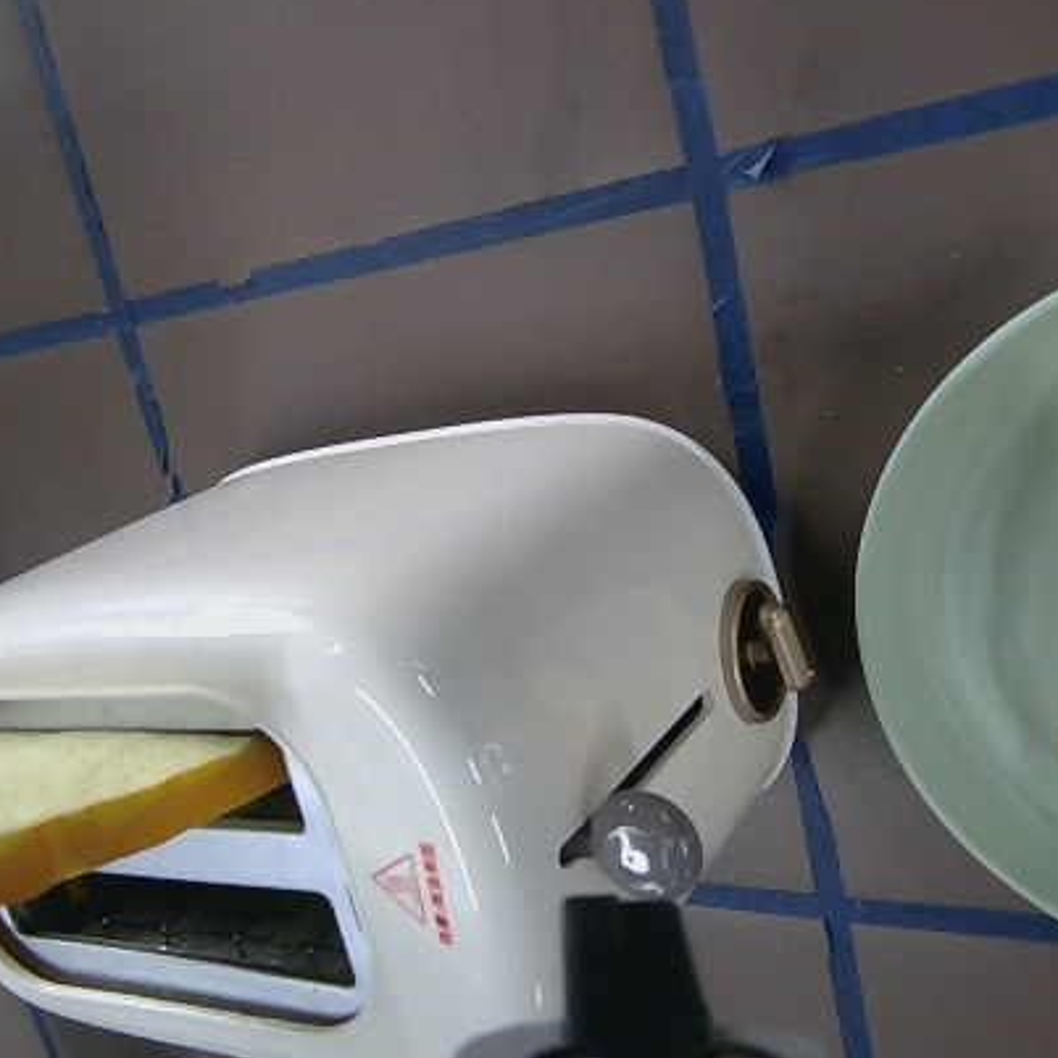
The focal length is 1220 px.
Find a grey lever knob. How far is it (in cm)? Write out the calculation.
Location: (648, 848)
Edge pixels: (593, 844), (701, 844)
Size in pixels = 701 − 593 = 108 px
True size ≈ 2.3 cm
Distance from the camera = focal length × true size ÷ size in pixels = 1220 × 2.3 ÷ 108 = 26.0 cm
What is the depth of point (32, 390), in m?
0.514
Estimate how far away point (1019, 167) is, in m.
0.303
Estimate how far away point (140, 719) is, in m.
0.284
